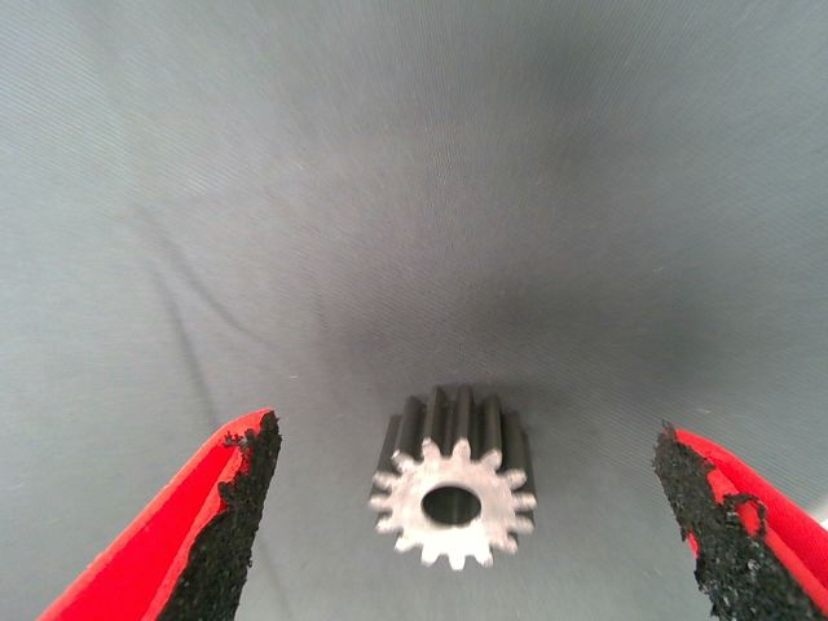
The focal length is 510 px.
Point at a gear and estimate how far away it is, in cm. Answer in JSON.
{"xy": [453, 478], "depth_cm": 12.7}
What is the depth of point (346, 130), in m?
0.120
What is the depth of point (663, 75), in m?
0.110
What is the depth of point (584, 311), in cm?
13.3
